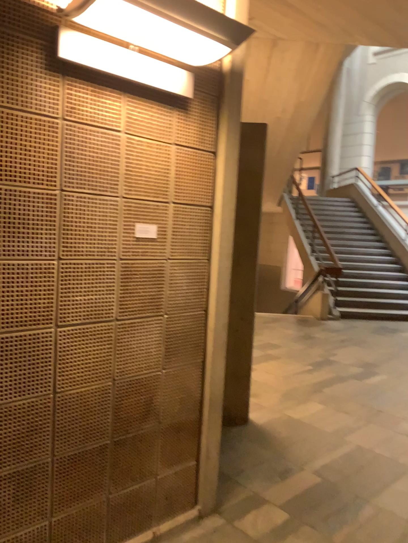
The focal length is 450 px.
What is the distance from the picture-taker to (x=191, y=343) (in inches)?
85.0

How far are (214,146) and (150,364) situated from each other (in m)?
1.05

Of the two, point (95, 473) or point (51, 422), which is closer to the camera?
point (51, 422)

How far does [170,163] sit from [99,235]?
46cm

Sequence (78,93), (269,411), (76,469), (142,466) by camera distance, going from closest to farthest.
1. (78,93)
2. (76,469)
3. (142,466)
4. (269,411)

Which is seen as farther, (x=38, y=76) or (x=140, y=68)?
(x=140, y=68)

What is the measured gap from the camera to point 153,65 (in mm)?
1782

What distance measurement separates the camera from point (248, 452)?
9.89 feet

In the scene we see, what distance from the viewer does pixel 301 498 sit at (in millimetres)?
2518

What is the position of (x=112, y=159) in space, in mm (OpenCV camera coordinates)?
(-362, -435, 1769)

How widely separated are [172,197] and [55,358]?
0.83 metres

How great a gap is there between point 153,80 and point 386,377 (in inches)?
163

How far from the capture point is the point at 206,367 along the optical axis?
7.29 ft

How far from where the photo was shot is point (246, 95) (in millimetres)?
4789

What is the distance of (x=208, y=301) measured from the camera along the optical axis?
7.19ft

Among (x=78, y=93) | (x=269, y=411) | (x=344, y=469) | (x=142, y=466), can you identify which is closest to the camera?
(x=78, y=93)

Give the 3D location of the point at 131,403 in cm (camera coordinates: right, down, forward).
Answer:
(-32, 58, 195)

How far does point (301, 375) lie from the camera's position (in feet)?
15.4

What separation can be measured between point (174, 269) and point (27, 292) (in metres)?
0.67

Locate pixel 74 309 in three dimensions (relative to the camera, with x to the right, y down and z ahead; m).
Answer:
(-0.50, 0.15, 1.72)

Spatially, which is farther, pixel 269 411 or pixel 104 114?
pixel 269 411

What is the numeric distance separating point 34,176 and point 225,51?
2.80 feet

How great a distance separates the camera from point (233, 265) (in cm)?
326
